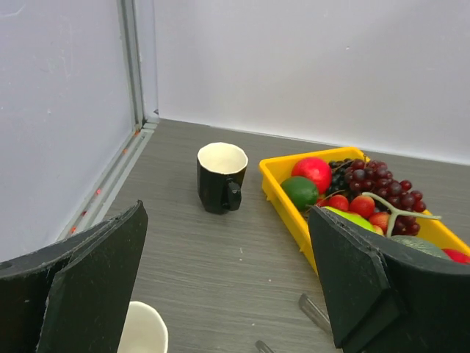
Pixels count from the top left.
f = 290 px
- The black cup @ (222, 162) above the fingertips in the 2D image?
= yes
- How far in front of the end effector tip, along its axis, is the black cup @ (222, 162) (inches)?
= 10.4
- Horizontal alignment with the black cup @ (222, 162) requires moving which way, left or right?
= left
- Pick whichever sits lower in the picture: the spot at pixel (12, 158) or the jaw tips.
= the jaw tips
